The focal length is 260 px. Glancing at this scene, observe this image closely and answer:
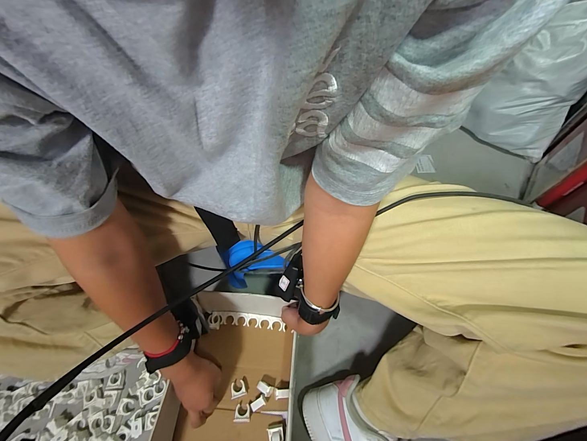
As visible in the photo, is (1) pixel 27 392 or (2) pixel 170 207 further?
(1) pixel 27 392

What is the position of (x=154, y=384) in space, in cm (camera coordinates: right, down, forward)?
(-28.1, 33.0, 51.7)

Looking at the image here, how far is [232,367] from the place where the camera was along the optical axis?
1.705 ft

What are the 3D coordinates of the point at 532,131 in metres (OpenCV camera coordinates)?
(0.656, -0.245, 0.705)

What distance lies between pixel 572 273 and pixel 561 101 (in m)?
0.690

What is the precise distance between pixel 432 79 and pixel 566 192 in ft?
2.195

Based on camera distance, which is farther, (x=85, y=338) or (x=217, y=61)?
(x=85, y=338)

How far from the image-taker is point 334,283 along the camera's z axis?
0.301 metres

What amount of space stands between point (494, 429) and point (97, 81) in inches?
19.78

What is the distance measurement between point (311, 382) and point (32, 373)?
1.454ft

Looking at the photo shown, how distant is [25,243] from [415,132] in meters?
0.384

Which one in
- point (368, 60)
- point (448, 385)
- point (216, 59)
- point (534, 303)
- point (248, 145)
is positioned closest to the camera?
point (368, 60)

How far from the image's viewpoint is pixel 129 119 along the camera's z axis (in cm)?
18.4

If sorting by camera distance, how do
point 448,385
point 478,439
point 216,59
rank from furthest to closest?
point 478,439
point 448,385
point 216,59

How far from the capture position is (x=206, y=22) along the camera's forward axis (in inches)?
5.49

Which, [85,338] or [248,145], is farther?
[85,338]

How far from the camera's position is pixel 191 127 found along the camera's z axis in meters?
0.189

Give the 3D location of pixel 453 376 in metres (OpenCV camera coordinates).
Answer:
(0.191, 0.185, 0.305)

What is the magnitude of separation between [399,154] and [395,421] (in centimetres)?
38.9

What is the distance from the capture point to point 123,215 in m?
0.260

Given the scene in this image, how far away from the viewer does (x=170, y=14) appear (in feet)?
0.401

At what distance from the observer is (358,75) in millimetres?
140

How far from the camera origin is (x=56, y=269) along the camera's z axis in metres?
0.293
